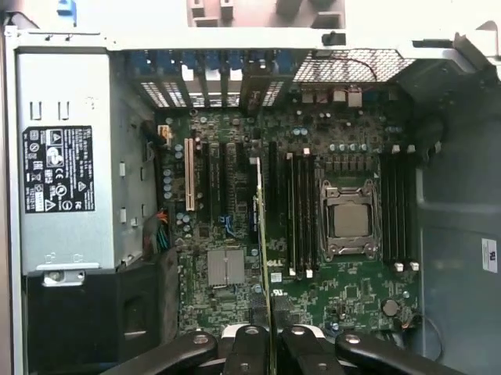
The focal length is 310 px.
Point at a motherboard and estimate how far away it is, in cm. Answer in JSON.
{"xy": [282, 203], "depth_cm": 38.8}
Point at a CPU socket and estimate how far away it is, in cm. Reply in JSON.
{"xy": [348, 230], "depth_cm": 38.7}
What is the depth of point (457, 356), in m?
0.34
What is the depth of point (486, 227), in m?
0.29
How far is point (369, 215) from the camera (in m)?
0.39
